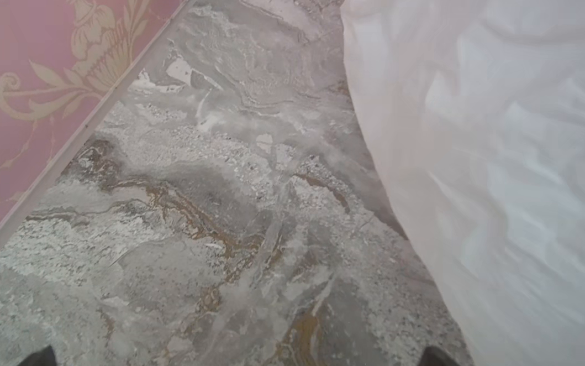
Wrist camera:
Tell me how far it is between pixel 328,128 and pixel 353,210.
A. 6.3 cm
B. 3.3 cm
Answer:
A. 6.3 cm
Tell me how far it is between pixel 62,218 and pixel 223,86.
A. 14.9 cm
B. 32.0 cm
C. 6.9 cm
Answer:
A. 14.9 cm
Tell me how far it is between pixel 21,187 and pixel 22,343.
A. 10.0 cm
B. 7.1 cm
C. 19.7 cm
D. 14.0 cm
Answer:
D. 14.0 cm
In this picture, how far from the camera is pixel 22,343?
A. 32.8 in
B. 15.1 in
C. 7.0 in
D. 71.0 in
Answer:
C. 7.0 in
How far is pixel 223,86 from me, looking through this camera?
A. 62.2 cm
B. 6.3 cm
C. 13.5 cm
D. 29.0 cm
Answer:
D. 29.0 cm
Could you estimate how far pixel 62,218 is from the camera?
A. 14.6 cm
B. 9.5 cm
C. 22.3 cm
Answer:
C. 22.3 cm
